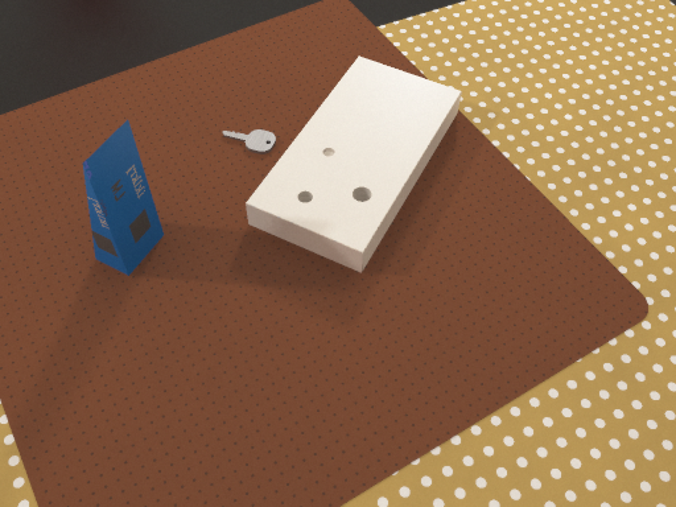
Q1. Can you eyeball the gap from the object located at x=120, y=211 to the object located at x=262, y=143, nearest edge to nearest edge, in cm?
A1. 10.7cm

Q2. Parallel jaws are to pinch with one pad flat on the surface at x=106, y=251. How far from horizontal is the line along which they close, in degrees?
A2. 0 degrees

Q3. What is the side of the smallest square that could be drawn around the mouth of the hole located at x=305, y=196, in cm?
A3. 1.2cm

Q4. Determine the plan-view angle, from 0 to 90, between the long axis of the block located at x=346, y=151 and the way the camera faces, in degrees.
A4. 26 degrees

